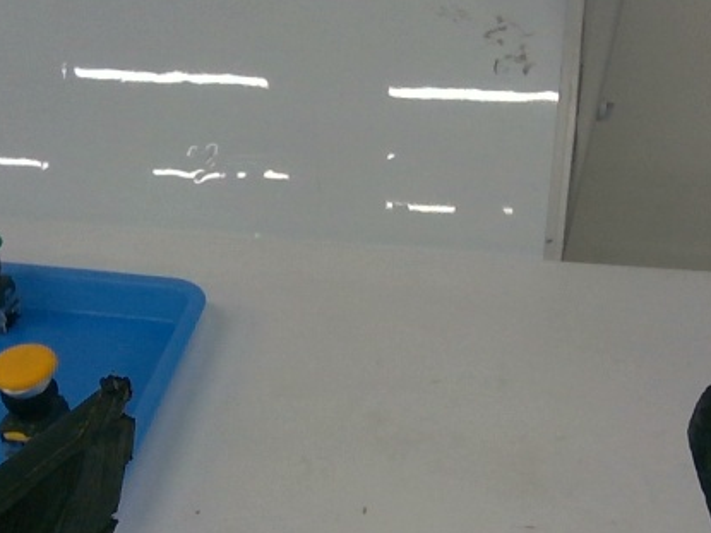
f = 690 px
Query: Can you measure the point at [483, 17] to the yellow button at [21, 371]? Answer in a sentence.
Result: In the real scene, the point at [483, 17] and the yellow button at [21, 371] are separated by 21.1 inches, point to point.
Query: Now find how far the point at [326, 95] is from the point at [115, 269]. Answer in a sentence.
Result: Measured point to point, the point at [115, 269] and the point at [326, 95] are 10.6 inches apart.
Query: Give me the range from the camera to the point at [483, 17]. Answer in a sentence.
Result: Along the camera's viewing axis, the point at [483, 17] is 27.2 inches out.
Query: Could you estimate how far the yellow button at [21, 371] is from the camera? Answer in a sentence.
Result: In this image, the depth of the yellow button at [21, 371] is roughly 15.5 inches.
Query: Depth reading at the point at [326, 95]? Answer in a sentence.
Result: From the viewpoint of this photo, the point at [326, 95] is 27.5 inches away.
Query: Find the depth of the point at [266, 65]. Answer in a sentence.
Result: From where the picture was taken, the point at [266, 65] is about 27.4 inches away.
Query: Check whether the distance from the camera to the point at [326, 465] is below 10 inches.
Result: No.
